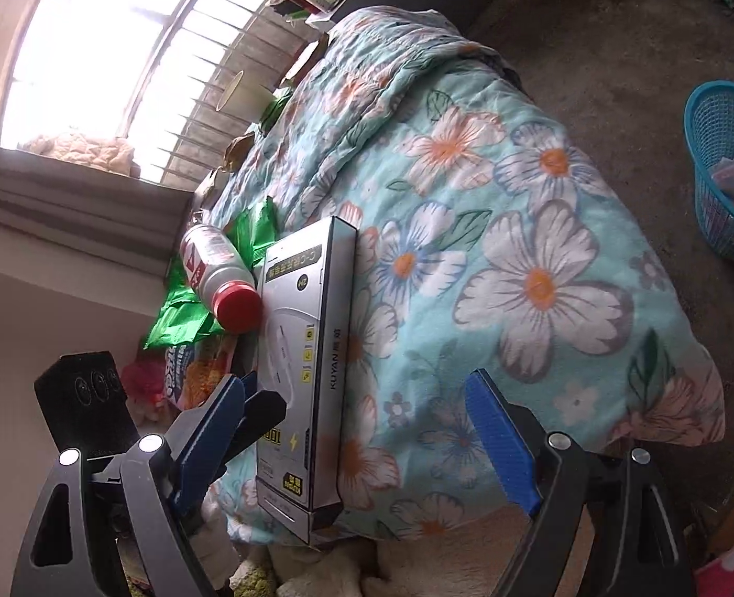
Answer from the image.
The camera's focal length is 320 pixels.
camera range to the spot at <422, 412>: 142 mm.
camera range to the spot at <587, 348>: 100 mm.
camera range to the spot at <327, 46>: 345 mm.
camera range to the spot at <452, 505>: 134 mm.
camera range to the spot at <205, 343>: 324 mm.
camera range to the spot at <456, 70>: 180 mm.
